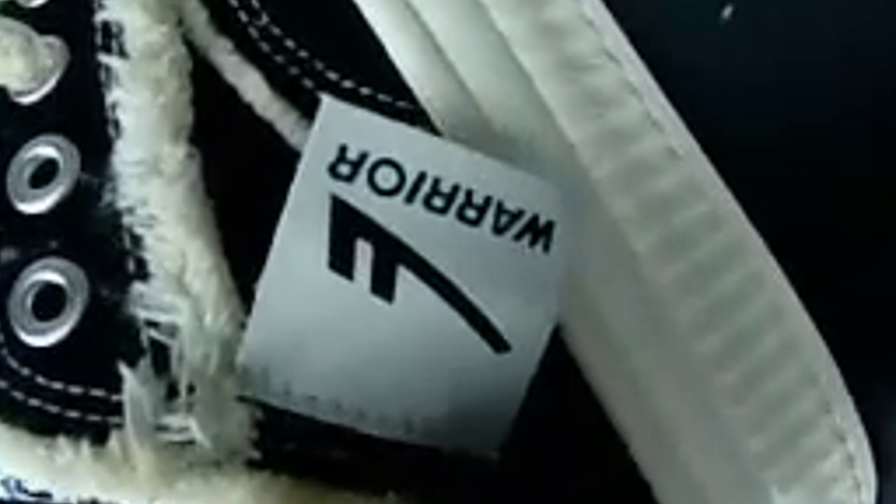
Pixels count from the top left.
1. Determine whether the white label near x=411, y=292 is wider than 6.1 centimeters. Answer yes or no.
No
